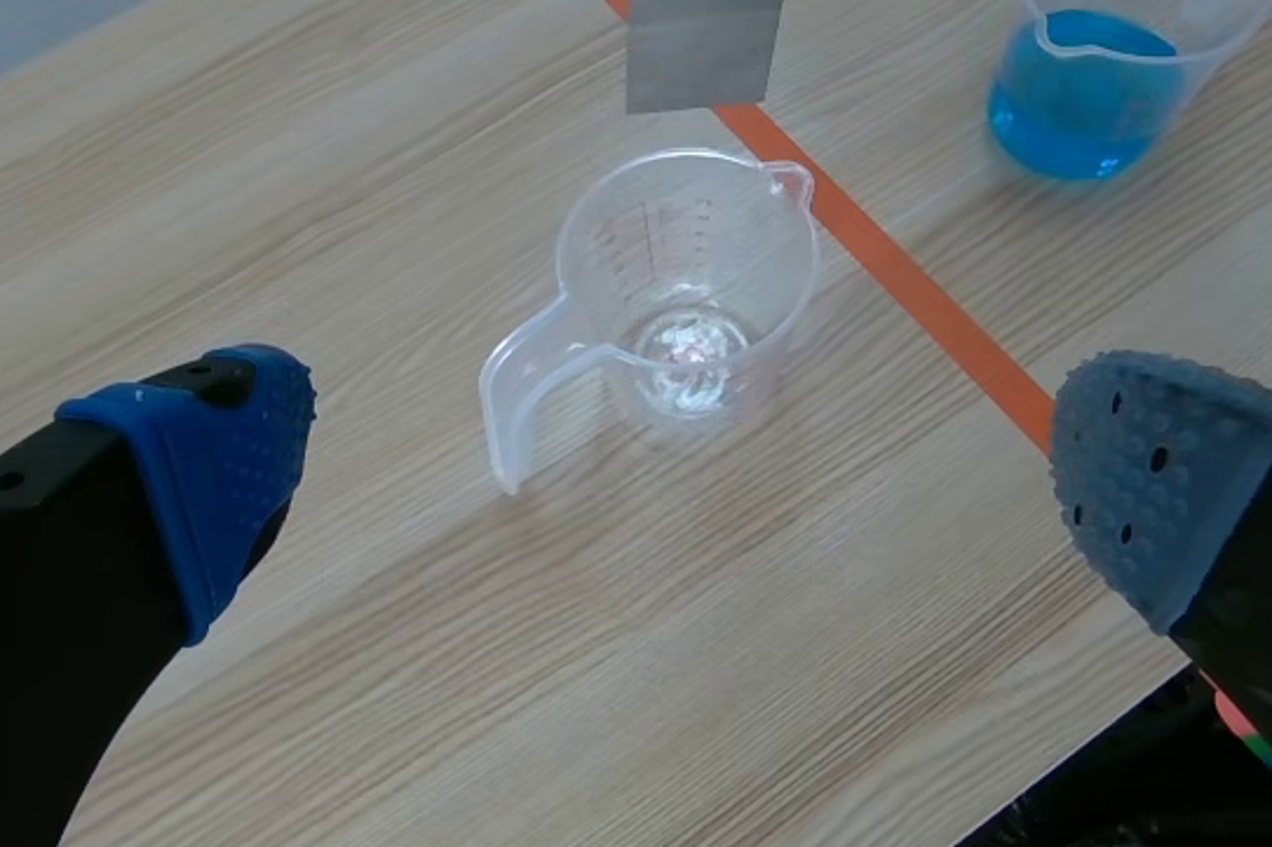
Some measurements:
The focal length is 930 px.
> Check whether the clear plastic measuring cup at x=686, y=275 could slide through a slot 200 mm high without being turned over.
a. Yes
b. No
a
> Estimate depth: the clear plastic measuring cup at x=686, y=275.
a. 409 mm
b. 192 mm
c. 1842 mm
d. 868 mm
a
